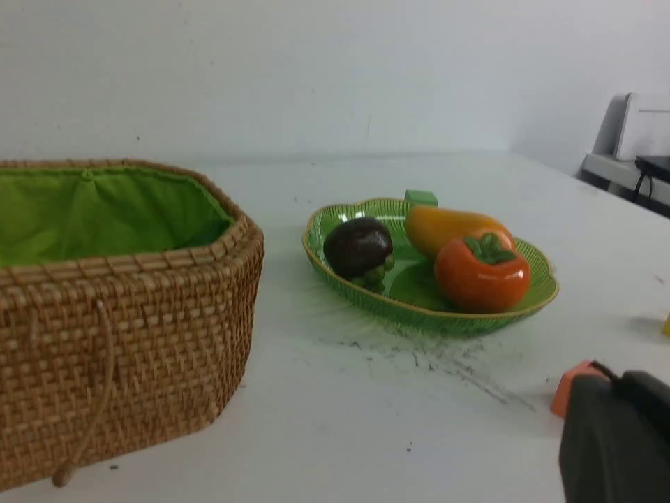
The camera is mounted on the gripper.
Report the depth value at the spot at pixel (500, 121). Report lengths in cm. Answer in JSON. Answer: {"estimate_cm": 115.5}
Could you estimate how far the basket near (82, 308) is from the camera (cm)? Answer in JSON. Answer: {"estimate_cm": 31.5}
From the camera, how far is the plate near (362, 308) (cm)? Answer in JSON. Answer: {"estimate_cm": 55.4}
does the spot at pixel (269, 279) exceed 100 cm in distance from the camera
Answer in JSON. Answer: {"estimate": false}
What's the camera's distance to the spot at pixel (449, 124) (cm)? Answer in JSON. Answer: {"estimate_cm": 108.7}
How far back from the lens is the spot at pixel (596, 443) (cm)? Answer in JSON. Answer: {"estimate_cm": 9.3}
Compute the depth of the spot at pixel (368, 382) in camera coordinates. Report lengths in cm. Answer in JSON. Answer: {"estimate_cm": 48.0}
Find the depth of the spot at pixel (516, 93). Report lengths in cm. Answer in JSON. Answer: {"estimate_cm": 113.5}
